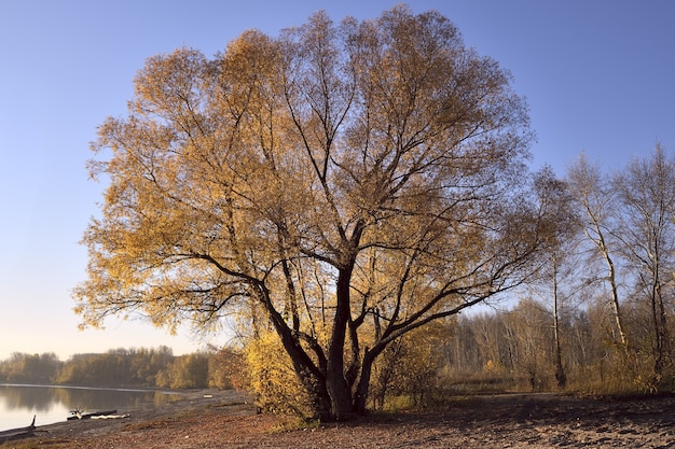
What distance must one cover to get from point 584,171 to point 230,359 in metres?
19.8

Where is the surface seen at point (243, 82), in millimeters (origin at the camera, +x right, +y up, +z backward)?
(-2821, 4256, -15758)

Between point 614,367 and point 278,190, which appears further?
point 614,367

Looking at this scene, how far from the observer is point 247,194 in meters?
14.2

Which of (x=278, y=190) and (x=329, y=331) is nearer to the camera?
(x=278, y=190)

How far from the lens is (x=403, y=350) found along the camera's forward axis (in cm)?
1809

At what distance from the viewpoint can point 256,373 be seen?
17.4 meters

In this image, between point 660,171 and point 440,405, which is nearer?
point 440,405

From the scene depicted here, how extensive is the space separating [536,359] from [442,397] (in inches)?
536

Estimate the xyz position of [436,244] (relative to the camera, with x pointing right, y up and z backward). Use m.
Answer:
(2.64, -0.55, -14.12)

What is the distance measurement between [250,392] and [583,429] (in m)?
12.6

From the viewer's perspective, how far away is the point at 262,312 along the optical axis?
16016 millimetres

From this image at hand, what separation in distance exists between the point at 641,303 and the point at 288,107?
19.8 metres

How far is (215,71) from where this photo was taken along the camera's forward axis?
15812mm

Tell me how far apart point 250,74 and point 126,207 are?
5.28m

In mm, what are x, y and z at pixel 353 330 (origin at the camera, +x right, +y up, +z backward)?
(478, -3234, -16125)

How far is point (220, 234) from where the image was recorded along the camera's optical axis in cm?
1417

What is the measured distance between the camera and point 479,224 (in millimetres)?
13984

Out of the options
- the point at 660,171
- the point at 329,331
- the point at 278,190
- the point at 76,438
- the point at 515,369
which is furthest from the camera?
the point at 515,369

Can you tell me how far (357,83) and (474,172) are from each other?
439 cm

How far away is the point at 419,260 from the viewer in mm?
14531

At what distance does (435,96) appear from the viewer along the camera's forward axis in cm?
1467

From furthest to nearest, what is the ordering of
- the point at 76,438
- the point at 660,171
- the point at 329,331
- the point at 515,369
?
the point at 515,369
the point at 660,171
the point at 76,438
the point at 329,331
